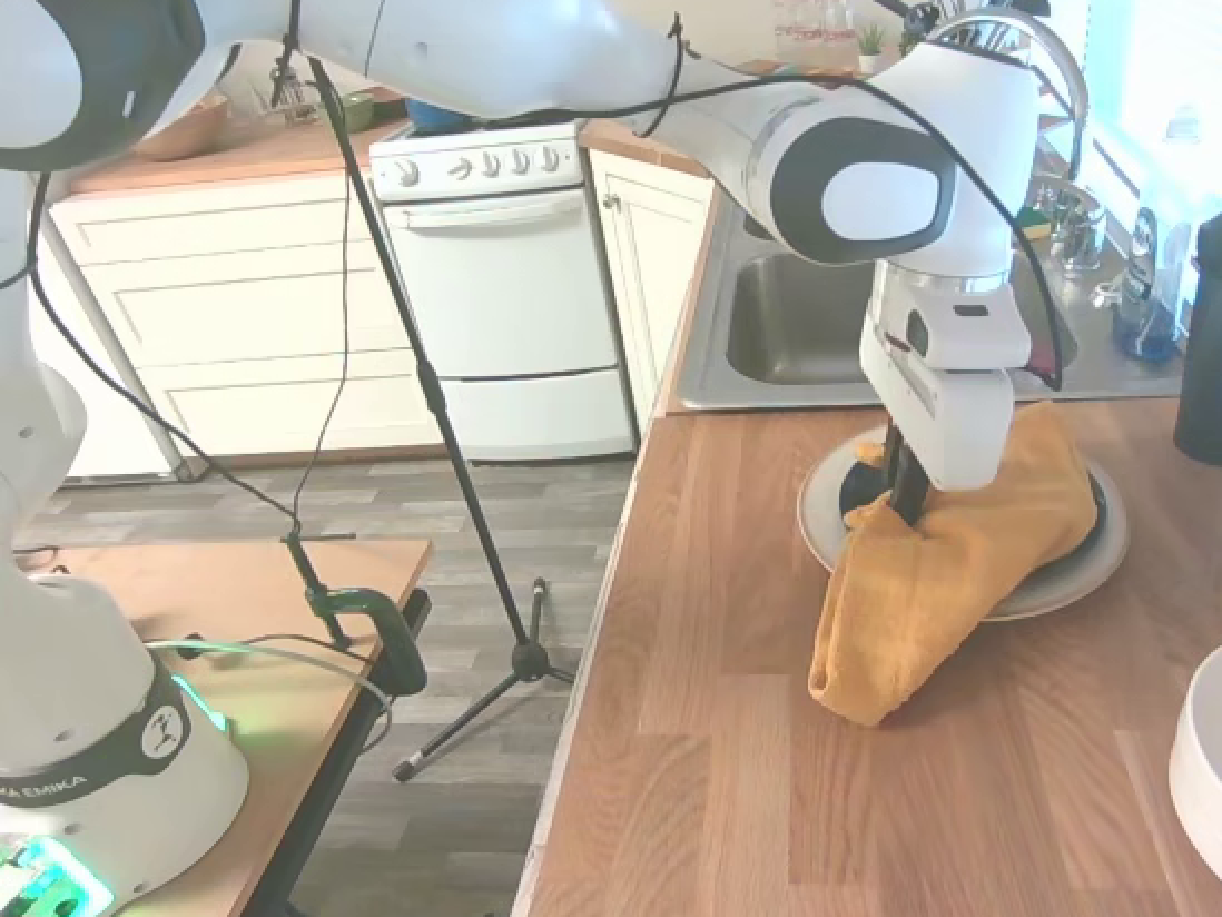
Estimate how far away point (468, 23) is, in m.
0.392
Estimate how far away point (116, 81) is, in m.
0.345
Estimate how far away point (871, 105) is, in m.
0.485
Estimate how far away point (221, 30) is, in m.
0.390
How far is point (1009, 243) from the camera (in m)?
0.546
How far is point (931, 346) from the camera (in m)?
0.514
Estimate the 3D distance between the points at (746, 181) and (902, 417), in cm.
19.9
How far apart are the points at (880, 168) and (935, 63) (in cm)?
7.5
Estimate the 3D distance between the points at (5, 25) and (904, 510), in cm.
57.0
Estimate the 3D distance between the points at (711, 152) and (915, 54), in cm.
14.6
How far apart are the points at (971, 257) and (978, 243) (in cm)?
0.9
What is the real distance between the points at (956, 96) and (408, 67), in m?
0.294
